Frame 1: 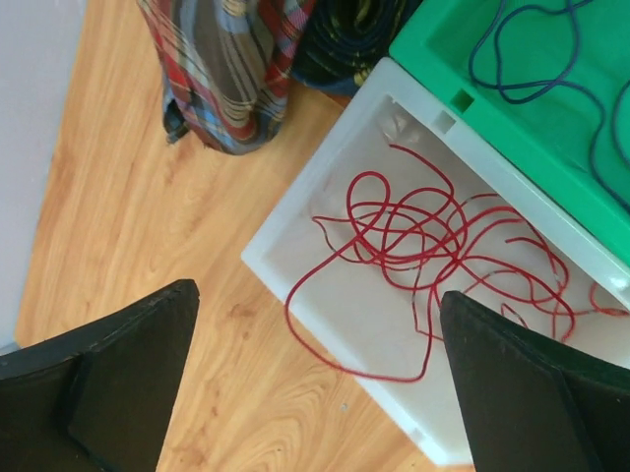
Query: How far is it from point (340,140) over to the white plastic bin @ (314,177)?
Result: 2.2 cm.
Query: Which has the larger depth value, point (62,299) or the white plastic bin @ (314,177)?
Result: Point (62,299).
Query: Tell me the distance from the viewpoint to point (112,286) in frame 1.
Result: 40.7 cm.
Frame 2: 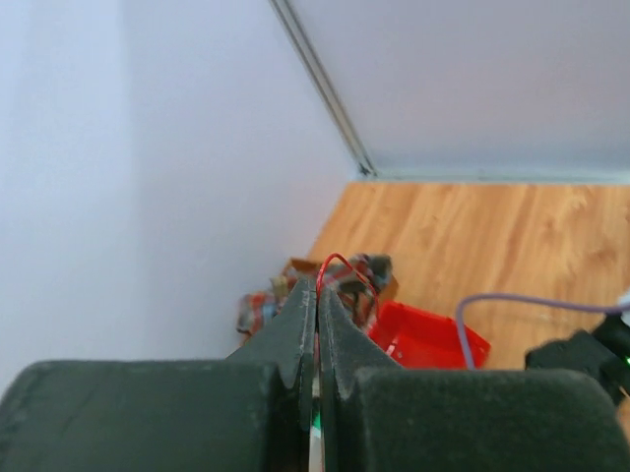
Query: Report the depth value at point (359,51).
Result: 88.6 cm.
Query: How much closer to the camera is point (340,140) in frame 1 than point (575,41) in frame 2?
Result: 50.8 cm.
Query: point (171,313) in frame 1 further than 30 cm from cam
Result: No.
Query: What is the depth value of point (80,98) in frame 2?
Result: 60.5 cm.
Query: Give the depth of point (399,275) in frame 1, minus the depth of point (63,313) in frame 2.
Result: -34.9 cm.
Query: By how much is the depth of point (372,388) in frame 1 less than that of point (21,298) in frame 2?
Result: 36.6 cm.
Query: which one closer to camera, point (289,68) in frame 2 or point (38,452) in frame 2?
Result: Point (38,452) in frame 2.
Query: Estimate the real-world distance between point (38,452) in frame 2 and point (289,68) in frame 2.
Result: 96.5 cm.
